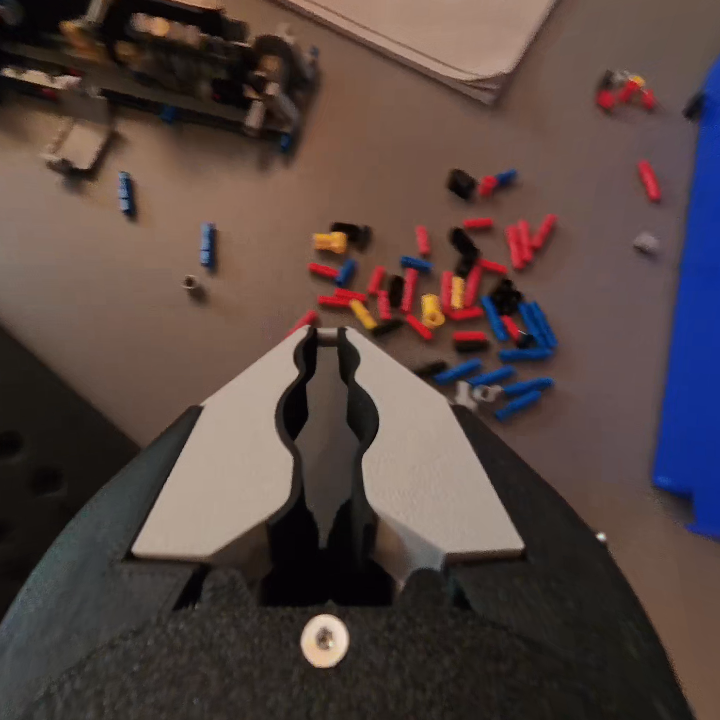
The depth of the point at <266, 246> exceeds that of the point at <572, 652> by six inches.
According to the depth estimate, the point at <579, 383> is eight inches from the camera.
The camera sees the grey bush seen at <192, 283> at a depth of seven inches.
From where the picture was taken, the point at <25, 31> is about eight inches away.
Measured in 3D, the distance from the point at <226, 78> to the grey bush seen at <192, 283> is five inches.
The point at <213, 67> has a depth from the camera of eight inches.
